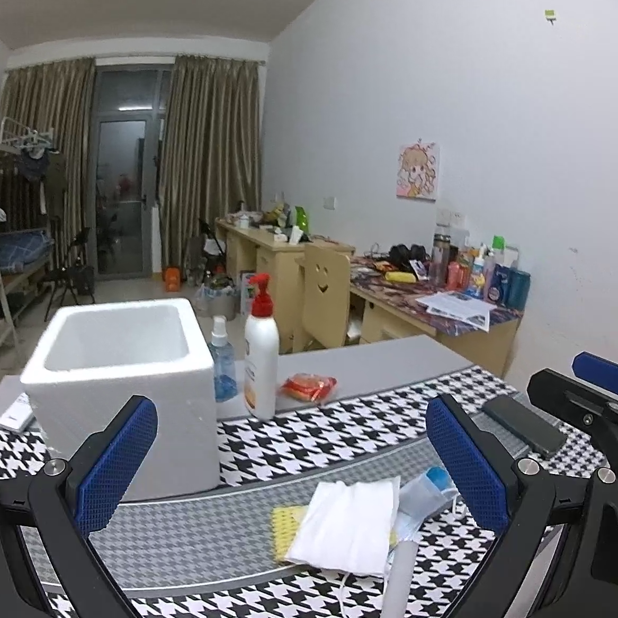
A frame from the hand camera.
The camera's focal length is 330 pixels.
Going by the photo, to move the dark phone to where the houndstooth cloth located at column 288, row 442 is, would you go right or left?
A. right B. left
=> B. left
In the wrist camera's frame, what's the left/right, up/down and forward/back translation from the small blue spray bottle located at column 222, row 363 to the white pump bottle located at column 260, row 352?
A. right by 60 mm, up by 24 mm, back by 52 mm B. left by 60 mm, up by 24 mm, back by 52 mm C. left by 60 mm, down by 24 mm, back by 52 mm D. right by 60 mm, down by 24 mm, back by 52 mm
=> A. right by 60 mm, up by 24 mm, back by 52 mm
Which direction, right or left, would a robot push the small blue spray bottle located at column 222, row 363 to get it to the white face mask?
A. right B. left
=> A. right
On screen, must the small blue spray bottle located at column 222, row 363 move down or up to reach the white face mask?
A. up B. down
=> B. down
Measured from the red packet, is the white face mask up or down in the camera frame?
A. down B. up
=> A. down
